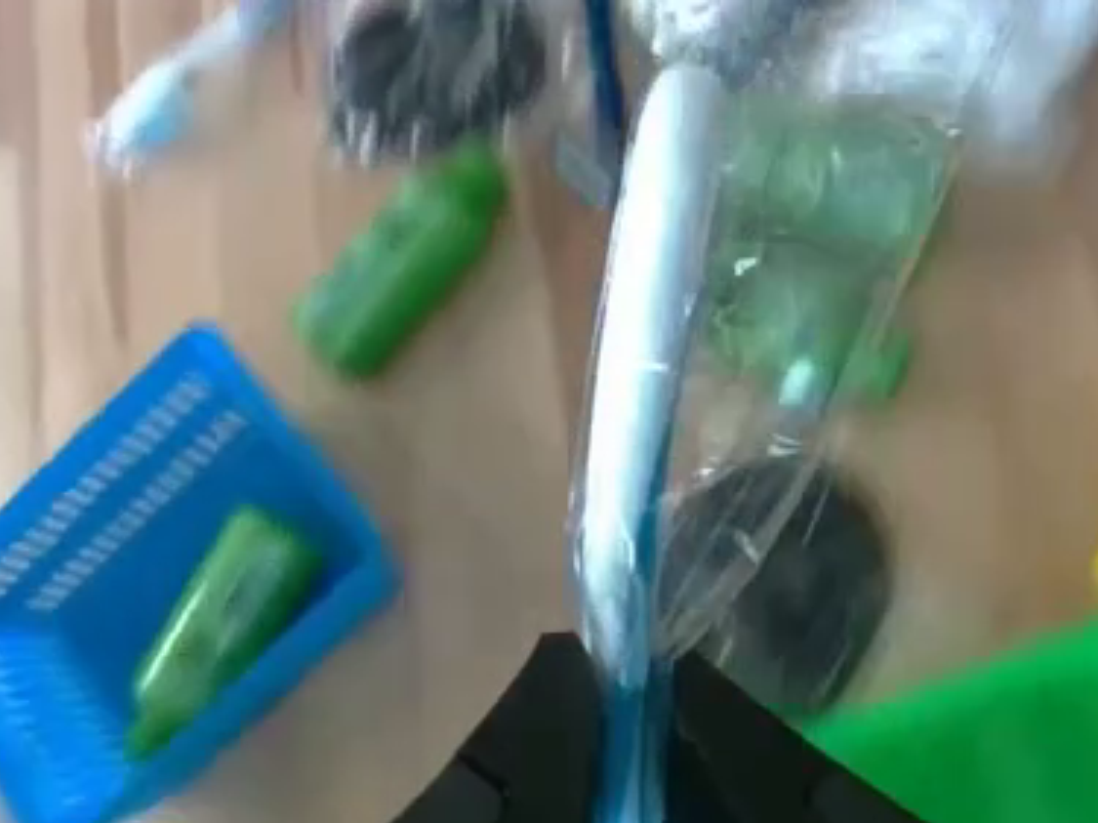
(1) How wide does the hand have to open to take the green bottle at (393, 276)?
Solution: 3.9 cm.
